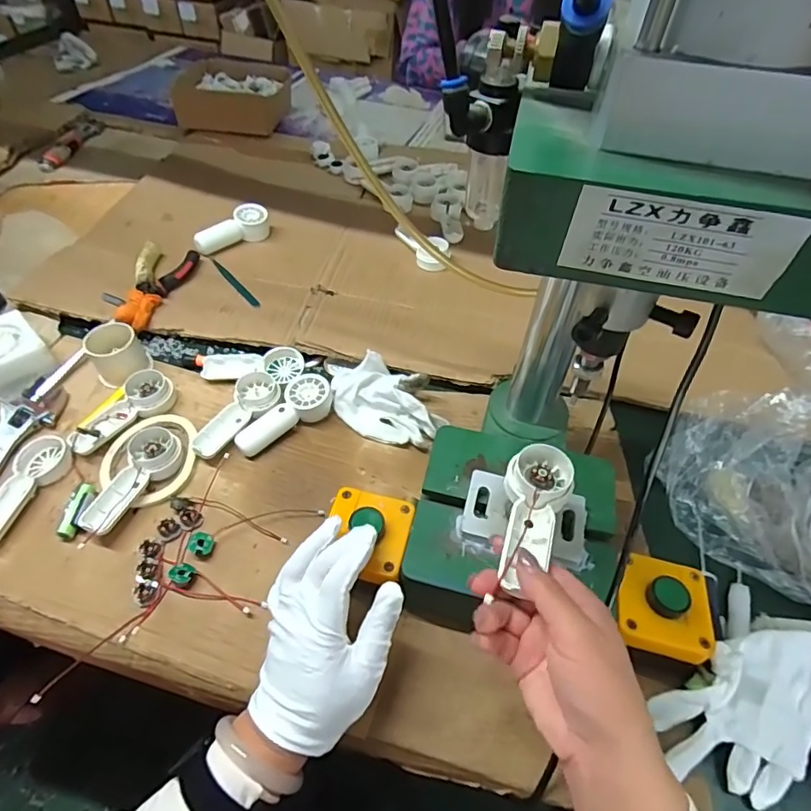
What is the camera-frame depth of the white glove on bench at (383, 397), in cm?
55.6
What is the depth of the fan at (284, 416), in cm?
53.6
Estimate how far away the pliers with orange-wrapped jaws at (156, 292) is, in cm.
65.1
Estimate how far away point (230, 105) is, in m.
0.99
